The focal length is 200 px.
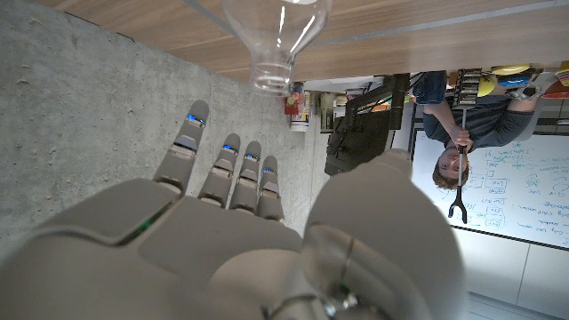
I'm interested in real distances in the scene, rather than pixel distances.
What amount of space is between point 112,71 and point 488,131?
181.3 centimetres

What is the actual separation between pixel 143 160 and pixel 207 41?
0.287m

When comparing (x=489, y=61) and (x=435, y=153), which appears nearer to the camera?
(x=489, y=61)

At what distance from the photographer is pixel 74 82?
0.343m

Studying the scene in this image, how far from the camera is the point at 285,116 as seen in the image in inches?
44.76

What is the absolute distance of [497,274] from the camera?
1.807 meters

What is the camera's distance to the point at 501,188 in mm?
1560

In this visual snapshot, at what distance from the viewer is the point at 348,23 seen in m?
0.315

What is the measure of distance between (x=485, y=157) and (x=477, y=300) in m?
1.269

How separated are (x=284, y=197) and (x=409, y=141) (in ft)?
4.422

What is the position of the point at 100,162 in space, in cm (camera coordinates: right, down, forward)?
(-35.4, -0.5, 38.8)

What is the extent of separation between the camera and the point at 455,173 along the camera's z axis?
1232mm

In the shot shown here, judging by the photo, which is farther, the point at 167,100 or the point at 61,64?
the point at 167,100

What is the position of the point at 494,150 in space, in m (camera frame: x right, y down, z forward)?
(1.693, -0.103, 1.559)

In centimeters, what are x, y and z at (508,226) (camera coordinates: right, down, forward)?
(180.9, 45.0, 156.3)

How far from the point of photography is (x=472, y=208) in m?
1.653

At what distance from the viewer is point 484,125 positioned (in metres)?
1.216

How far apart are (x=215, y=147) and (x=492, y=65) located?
29.75 inches

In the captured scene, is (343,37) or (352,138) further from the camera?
(352,138)

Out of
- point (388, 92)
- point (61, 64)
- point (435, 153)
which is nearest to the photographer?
point (61, 64)

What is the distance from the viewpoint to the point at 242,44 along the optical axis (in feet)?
1.347

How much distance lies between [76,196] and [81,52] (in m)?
0.239

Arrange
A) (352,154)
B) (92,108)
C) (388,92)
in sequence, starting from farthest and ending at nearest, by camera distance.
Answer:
(352,154)
(388,92)
(92,108)
